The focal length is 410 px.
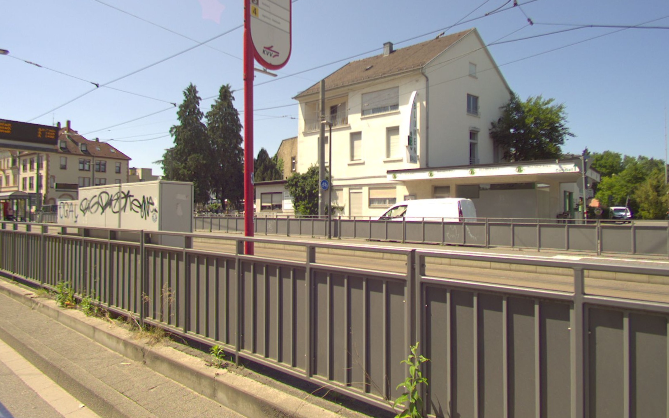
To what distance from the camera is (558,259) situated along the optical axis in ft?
31.6

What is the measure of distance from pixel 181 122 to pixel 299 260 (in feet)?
132

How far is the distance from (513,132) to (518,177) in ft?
37.9

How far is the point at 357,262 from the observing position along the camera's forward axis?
38.4 feet

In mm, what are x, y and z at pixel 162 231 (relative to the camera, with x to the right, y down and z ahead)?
(-1535, 193, 3591)

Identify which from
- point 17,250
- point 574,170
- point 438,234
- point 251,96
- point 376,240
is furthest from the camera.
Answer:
point 574,170

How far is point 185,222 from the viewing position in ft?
13.1

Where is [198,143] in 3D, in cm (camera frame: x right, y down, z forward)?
(-1587, -747, 4694)

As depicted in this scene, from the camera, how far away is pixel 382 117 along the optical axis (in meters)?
27.9

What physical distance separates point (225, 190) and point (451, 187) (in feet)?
104

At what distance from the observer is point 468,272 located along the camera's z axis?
32.2ft

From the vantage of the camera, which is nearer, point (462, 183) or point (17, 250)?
point (17, 250)

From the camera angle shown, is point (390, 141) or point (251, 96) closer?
point (251, 96)

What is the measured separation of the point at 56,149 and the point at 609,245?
47.6ft

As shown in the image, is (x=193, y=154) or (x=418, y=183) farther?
(x=193, y=154)

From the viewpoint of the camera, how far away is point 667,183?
200ft

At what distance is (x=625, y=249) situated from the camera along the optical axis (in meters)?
10.9

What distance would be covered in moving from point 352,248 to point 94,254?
8.87 m

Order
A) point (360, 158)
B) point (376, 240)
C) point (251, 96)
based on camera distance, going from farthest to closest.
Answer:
1. point (360, 158)
2. point (376, 240)
3. point (251, 96)

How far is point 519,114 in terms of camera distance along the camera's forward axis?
104 feet

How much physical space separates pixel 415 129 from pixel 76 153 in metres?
70.3

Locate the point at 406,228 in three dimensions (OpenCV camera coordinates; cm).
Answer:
(251, 67, 1460)

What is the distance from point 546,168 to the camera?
19999 millimetres
